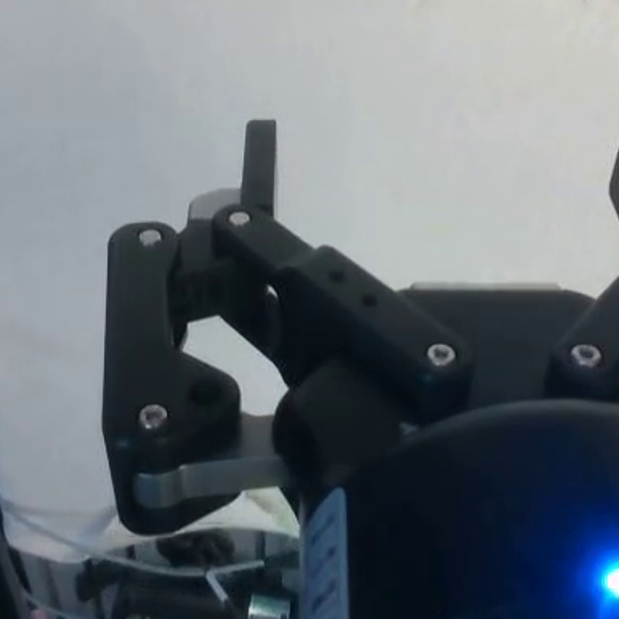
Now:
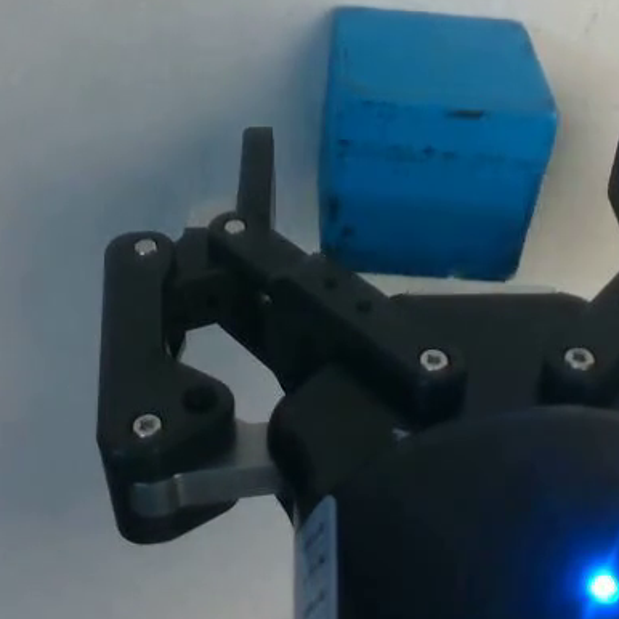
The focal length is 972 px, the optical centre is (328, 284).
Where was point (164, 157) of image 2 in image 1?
out of view
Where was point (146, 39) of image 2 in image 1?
out of view
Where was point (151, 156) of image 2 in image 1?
out of view
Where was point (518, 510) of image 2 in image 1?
on the gripper
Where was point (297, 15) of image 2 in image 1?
out of view
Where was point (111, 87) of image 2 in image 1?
out of view
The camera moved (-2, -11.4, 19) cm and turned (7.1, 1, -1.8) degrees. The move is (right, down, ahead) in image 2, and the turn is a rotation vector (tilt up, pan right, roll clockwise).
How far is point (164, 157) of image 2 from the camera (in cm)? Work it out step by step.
Same point in image 1: out of view, so can't triangulate
Estimated depth ≈ 28.1 cm
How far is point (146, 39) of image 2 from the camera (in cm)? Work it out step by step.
Same point in image 1: out of view, so can't triangulate
Estimated depth ≈ 25.8 cm
